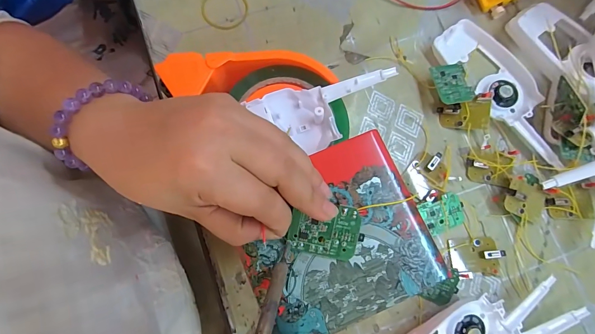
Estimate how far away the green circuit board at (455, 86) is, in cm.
31.0
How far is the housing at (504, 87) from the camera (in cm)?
32.1
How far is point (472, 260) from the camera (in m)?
0.285
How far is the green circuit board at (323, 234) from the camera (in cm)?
20.1
